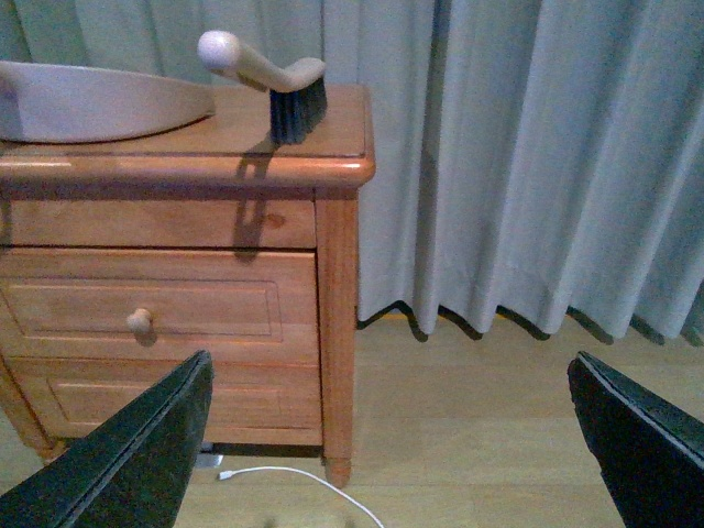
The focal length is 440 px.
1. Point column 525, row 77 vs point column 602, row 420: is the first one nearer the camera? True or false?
false
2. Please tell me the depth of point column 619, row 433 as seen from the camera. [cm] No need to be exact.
8 cm
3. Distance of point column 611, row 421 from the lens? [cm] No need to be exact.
9 cm
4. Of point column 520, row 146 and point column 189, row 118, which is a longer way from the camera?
point column 520, row 146
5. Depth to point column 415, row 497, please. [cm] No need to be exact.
72 cm
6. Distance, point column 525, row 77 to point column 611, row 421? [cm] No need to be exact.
71 cm
